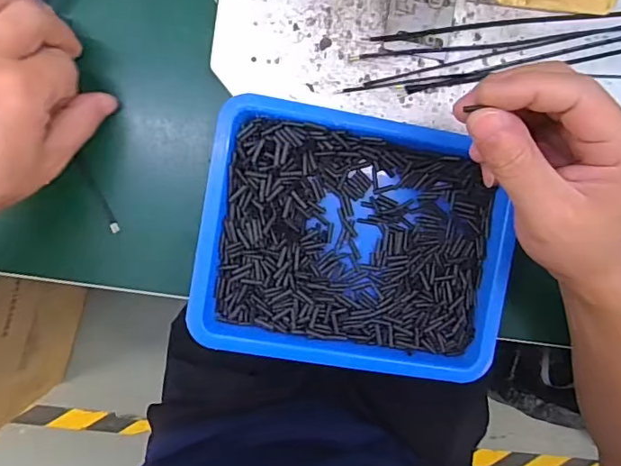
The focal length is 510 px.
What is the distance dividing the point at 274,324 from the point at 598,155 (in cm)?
23.1

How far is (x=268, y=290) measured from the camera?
36.1 centimetres

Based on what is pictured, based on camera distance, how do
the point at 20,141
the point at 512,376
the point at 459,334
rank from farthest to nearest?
the point at 512,376
the point at 459,334
the point at 20,141

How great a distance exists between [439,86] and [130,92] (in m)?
0.21

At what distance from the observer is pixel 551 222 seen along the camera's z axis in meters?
0.25

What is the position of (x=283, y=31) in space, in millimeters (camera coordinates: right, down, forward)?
(-16, -135, 351)

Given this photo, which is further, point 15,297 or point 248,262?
point 15,297

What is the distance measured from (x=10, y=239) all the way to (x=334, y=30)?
10.51 inches

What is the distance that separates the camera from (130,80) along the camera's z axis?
371 millimetres

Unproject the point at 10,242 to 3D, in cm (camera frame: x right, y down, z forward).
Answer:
(-20.7, 0.7, 37.6)

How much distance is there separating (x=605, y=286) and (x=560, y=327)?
0.09 meters

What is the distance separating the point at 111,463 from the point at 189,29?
3.032 ft

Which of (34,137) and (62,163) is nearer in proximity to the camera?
(34,137)

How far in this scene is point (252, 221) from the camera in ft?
1.17

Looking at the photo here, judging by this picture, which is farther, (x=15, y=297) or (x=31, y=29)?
(x=15, y=297)

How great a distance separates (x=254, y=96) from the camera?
351 mm

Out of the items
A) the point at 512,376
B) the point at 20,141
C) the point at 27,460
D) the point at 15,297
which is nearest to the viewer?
the point at 20,141

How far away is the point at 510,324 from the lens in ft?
1.28

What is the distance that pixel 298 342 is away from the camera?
0.36 m

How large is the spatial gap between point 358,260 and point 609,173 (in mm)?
181

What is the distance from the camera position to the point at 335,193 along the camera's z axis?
0.37m

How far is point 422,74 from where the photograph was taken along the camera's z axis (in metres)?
0.35

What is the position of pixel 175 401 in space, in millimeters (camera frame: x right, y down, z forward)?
(-135, 173, 534)
